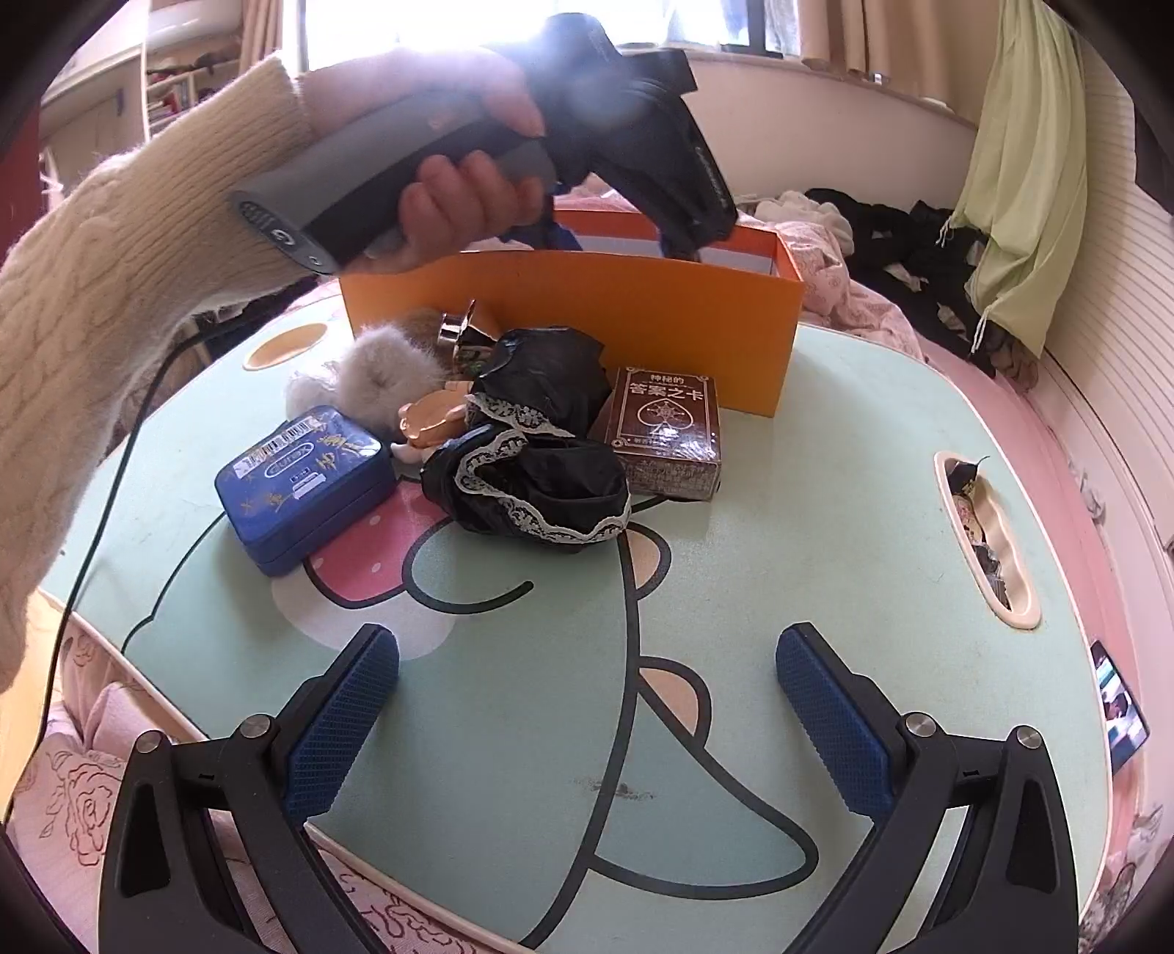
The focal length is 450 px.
Getting the blue tin at (320, 472) to the orange box at (719, 323) means moving it which way on screen, right or left?
A) right
B) left
Answer:
A
I'm curious, is the brown card box at (662, 425) narrower than 3 cm?
A) No
B) Yes
Answer:
A
Pick the blue tin at (320, 472) as your reference: is the brown card box at (662, 425) to the left or to the right in the frame?
A) right
B) left
Answer:
A
